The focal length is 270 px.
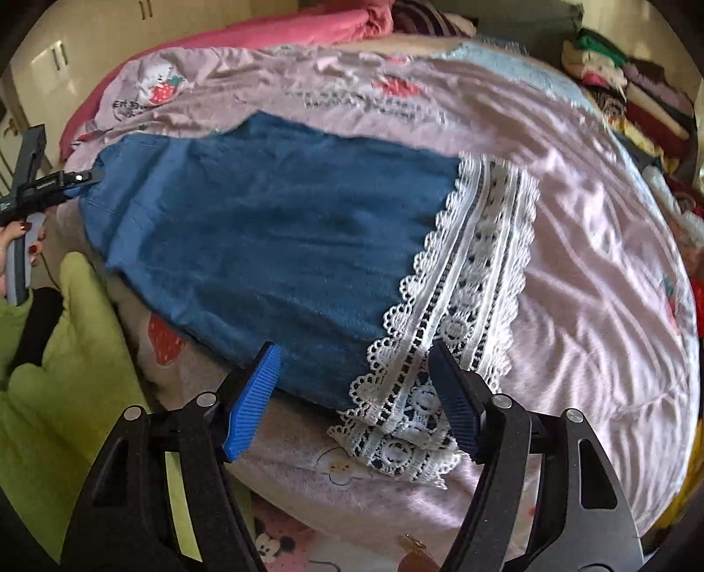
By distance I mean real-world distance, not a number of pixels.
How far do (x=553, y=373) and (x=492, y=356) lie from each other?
4.7cm

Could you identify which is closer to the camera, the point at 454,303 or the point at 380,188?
the point at 454,303

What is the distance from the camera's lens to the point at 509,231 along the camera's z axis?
6.15 inches

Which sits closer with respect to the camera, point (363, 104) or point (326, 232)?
point (326, 232)

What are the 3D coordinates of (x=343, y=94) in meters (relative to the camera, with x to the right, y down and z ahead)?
(-0.011, -0.261, 0.315)

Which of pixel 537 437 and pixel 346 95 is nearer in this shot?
pixel 537 437

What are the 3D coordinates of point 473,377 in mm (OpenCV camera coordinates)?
(43, 34, 86)

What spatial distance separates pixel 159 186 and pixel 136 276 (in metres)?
0.111

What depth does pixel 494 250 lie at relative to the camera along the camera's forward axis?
15.4 centimetres

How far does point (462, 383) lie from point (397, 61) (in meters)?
0.647

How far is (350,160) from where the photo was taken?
8.00 inches

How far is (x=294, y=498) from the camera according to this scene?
4.74 inches

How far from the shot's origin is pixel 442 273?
152 mm

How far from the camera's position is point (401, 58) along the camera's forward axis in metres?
0.475

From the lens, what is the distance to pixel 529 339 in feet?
0.436

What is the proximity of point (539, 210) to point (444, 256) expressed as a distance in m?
0.105

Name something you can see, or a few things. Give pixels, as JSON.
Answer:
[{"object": "bedspread", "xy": [594, 246]}]

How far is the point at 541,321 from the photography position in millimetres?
137
